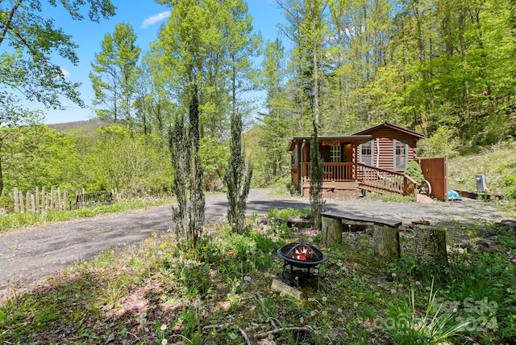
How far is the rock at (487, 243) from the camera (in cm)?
384.6
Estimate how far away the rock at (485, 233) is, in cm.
453.9
